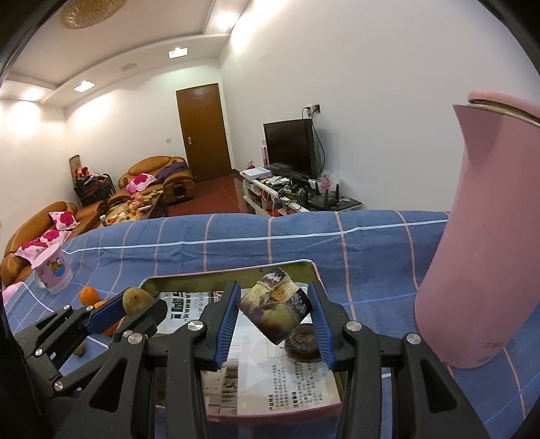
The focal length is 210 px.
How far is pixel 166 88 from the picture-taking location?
9.960 feet

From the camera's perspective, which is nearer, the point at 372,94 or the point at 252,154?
the point at 372,94

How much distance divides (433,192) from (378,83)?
0.640m

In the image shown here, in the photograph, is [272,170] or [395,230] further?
[272,170]

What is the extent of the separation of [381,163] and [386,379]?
45.65 inches

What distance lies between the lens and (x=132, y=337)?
0.061m

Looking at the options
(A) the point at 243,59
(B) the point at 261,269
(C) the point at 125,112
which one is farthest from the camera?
(C) the point at 125,112

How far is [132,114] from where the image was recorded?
2.935 metres

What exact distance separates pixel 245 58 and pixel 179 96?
1.870 m

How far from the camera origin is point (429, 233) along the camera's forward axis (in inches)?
8.47

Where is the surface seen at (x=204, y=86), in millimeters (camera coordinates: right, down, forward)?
(-1396, -3008, 3333)

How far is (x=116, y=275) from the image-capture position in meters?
0.285

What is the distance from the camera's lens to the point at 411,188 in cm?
87.8

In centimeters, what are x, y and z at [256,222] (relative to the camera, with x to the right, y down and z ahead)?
(-2.1, -1.4, 27.5)

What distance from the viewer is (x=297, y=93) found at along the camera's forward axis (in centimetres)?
148.3

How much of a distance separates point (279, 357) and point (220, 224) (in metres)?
0.190

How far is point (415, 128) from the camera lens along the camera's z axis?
72.3 centimetres
